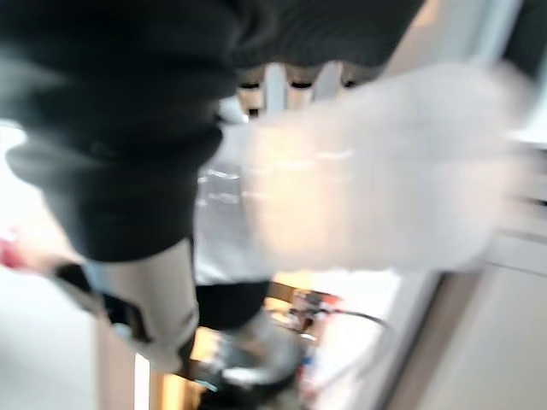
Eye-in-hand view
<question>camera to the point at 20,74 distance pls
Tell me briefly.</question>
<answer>Close to 1.8 in.</answer>
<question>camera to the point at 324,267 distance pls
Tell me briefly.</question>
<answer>Close to 4.5 in.</answer>
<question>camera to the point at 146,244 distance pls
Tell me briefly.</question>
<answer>Close to 2.7 in.</answer>
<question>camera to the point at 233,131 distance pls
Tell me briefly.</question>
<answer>Close to 4.2 in.</answer>
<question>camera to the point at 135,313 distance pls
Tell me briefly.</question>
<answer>Close to 3.2 in.</answer>
